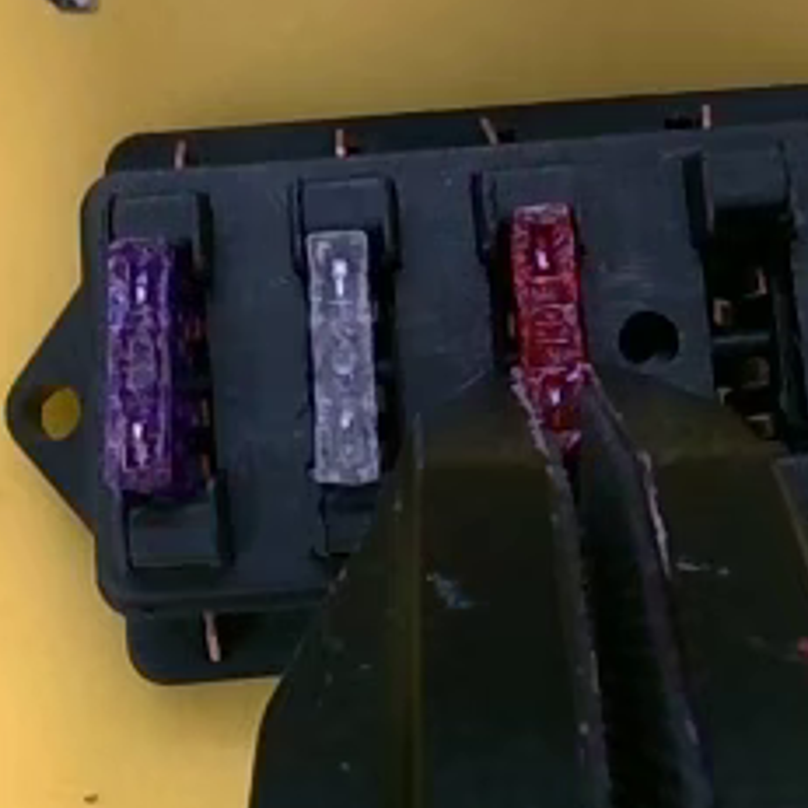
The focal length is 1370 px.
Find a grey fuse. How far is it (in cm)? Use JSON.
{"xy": [348, 362], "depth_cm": 10.7}
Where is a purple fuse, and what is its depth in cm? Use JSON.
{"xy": [145, 362], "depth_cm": 10.6}
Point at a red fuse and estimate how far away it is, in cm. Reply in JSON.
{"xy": [543, 274], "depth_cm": 10.9}
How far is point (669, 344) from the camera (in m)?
0.112
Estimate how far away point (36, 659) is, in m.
0.130
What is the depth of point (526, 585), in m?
0.068
